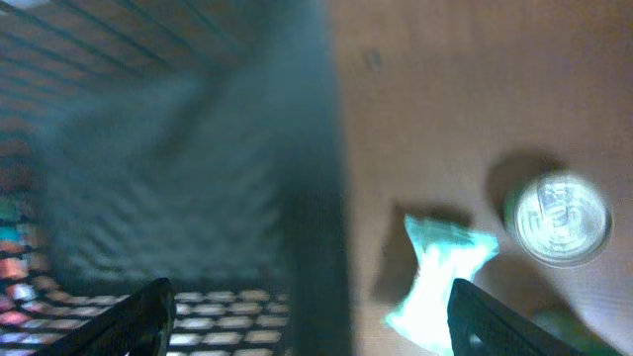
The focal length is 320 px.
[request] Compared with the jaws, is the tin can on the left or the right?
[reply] right
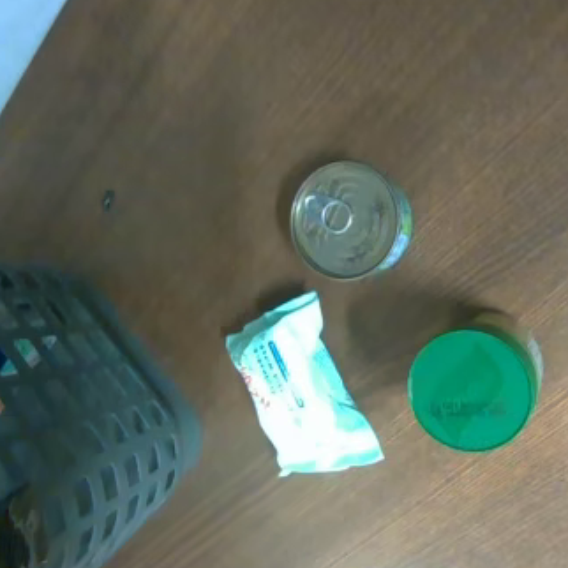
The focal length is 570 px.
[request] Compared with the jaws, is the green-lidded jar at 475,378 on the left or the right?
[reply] right
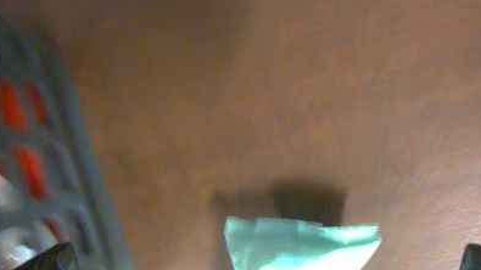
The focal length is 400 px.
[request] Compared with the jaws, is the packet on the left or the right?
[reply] right
